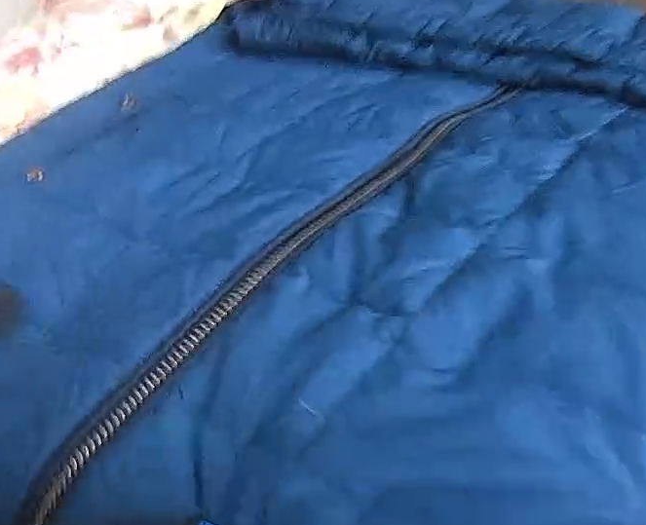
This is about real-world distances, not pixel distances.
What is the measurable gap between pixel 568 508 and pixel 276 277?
4.24 inches

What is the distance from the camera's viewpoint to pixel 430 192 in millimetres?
214

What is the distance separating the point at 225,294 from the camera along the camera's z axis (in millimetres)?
182

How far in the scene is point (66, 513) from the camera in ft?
0.439

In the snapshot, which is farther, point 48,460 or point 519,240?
point 519,240

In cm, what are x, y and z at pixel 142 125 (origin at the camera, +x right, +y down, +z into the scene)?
(-10.1, -7.6, 31.7)

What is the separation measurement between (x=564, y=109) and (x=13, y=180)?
29.0 centimetres

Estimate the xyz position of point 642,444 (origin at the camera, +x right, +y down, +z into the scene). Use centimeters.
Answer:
(7.2, 4.1, 11.9)

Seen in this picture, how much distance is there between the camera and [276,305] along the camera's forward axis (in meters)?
0.172

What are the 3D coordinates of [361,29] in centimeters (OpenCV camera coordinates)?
(1.8, -15.6, 38.5)

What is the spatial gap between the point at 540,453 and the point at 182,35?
1.762 ft

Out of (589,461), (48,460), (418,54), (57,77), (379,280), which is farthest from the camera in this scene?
(57,77)

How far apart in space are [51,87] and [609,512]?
1.657 feet

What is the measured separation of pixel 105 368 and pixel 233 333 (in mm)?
40

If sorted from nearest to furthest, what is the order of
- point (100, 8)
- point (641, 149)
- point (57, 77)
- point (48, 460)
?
point (48, 460), point (641, 149), point (57, 77), point (100, 8)

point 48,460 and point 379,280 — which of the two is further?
point 379,280

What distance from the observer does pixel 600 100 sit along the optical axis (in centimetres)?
29.3

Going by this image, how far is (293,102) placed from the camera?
312 mm

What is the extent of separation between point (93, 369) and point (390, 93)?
21.7 centimetres

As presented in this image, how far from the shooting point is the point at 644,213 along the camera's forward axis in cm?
19.6

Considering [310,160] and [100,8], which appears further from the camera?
[100,8]

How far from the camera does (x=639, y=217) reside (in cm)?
19.4

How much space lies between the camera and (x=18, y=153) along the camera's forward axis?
33.0cm
